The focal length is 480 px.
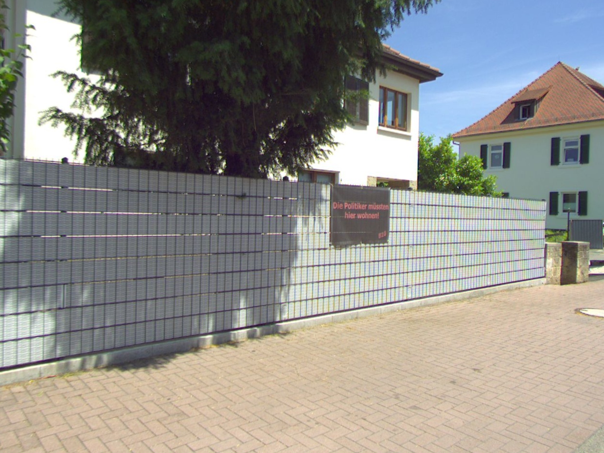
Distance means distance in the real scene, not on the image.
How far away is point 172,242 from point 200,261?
377 millimetres

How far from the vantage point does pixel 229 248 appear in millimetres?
5122

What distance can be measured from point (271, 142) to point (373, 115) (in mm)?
9791

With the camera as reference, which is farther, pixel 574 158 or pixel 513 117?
pixel 513 117

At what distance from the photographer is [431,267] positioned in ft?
25.6

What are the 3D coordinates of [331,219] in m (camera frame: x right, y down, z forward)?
(0.37, -0.09, 6.20)

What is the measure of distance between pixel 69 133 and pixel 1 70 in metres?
0.71

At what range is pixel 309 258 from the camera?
19.6 ft

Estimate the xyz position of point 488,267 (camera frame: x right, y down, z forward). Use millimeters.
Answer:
(3418, 724, 9091)

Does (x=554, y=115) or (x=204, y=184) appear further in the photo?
(x=554, y=115)

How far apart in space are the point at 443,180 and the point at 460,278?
11.3 meters

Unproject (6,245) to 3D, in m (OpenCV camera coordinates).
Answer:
(-2.34, 0.14, 3.64)

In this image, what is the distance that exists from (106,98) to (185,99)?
2.31 ft

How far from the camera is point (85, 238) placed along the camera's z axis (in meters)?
4.10

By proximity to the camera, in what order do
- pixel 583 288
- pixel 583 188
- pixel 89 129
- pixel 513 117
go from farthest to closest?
pixel 513 117, pixel 583 188, pixel 583 288, pixel 89 129

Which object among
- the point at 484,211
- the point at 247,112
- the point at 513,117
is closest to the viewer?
the point at 247,112

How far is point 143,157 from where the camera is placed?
448 centimetres

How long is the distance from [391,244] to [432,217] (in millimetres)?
1123

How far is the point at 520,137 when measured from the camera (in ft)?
117

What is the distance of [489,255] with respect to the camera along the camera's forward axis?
9102 mm

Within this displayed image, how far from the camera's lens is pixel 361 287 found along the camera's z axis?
21.8 feet

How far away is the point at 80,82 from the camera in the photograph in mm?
3856

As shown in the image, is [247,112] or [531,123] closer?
[247,112]
